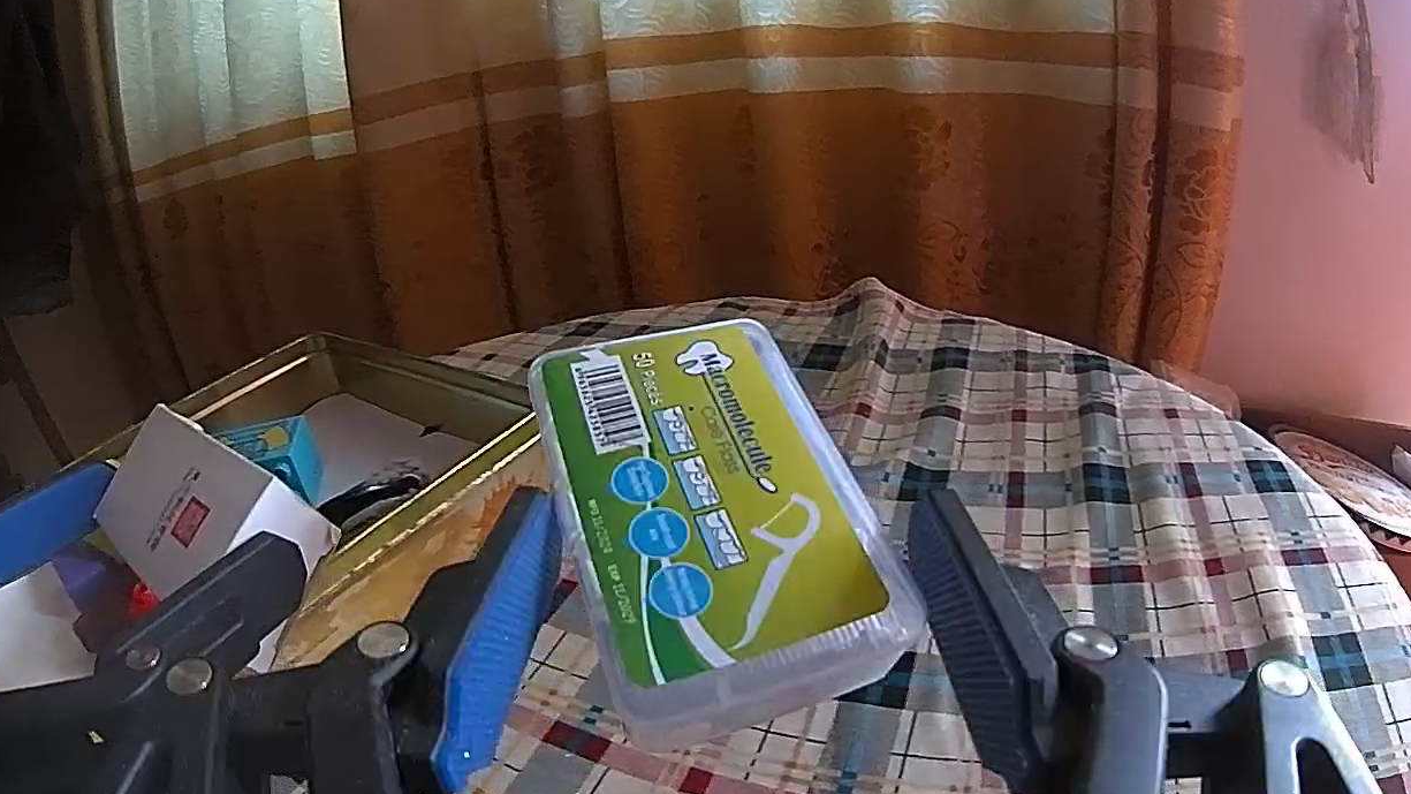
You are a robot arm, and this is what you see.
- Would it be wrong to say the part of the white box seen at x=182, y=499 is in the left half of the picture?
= no
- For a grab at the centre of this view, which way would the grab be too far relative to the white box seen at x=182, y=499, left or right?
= right
